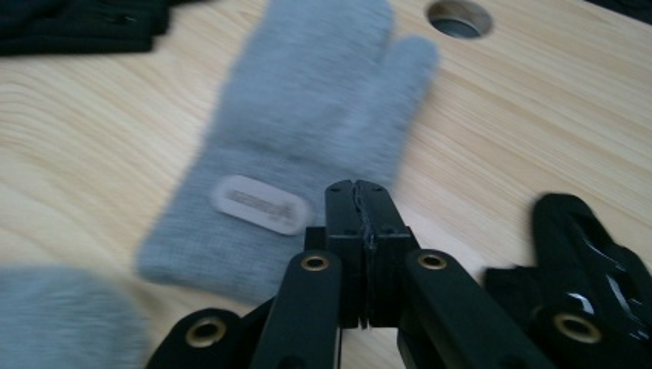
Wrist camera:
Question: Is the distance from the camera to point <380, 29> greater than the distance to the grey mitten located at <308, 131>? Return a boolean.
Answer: True

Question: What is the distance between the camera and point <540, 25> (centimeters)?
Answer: Roughly 25cm.

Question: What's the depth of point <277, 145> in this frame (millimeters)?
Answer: Roughly 171mm.

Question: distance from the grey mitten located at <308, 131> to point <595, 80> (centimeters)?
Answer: Roughly 20cm.

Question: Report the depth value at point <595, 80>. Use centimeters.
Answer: Roughly 22cm.

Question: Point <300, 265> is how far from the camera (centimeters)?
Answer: Roughly 7cm.

